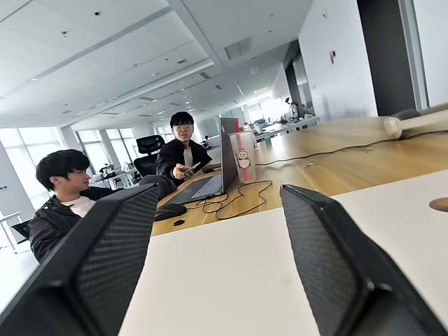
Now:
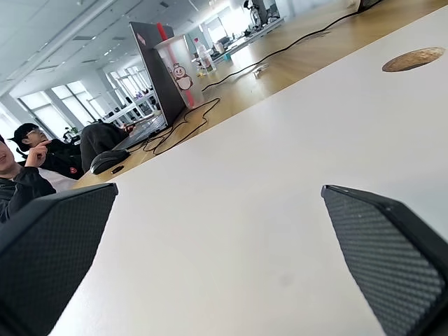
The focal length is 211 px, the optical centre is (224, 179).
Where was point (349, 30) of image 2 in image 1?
[392, 155]
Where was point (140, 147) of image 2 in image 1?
[197, 206]
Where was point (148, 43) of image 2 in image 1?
[226, 131]
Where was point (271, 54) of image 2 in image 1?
[317, 153]
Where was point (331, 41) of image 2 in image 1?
[375, 160]
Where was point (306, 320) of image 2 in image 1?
out of view
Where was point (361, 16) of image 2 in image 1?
[400, 144]
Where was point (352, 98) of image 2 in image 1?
[408, 224]
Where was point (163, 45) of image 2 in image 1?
[235, 134]
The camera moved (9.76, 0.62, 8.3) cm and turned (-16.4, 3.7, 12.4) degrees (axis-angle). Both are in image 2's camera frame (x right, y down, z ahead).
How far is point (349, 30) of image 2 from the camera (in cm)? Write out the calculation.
In image 1: (392, 155)
Lens distortion: small
Without the rotation = (392, 155) rotated by (16.4, -3.7, -12.4) degrees = (370, 56)
Disparity in y = 56 − 30 = 26 px
Pixels from centre = 56 − 179 = -123 px
Depth = (focal length × move down − pixels from centre × move ahead) ÷ disparity = (211 × 0.62 − (-123) × 8.3) ÷ 26 = (130.82 − (-1020.9)) ÷ 26 = 1151.72 ÷ 26 = 44.3 cm
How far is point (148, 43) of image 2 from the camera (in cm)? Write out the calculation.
In image 1: (226, 131)
Lens distortion: small
Without the rotation = (226, 131) rotated by (16.4, -3.7, -12.4) degrees = (193, 64)
Disparity in x = 193 − 148 = 45 px
Pixels from centre = 193 − 224 = -31 px
Depth = (focal length × move right − pixels from centre × move ahead) ÷ disparity = (211 × 9.76 − (-31) × 8.3) ÷ 45 = (2059.36 − (-257.3)) ÷ 45 = 2316.66 ÷ 45 = 51.5 cm
